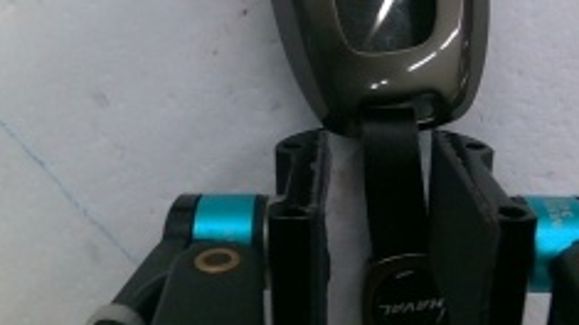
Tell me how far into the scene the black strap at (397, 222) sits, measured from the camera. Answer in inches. 3.5
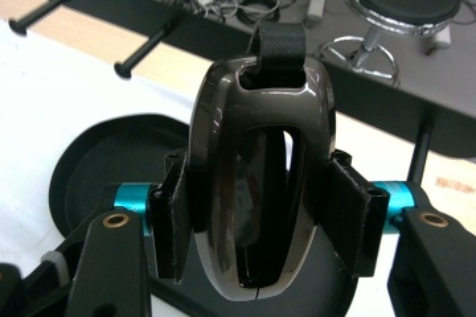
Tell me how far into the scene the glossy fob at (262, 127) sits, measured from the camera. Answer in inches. 3.3
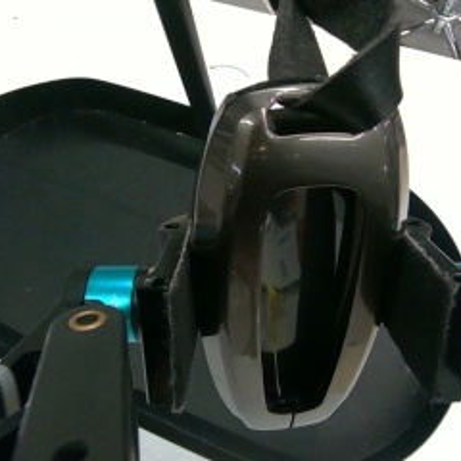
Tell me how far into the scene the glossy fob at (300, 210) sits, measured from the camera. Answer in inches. 3.3
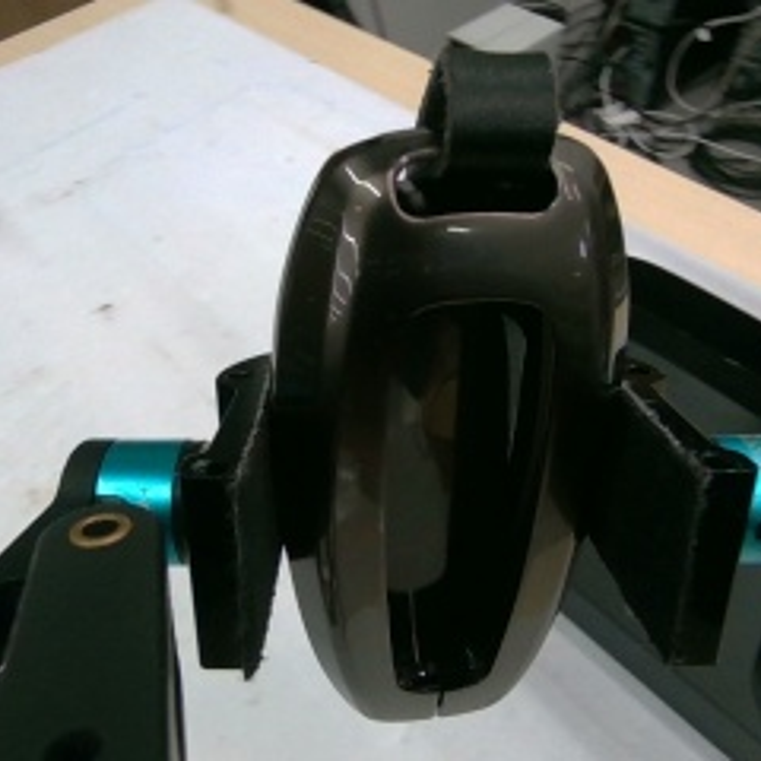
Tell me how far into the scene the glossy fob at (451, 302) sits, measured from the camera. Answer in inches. 3.1
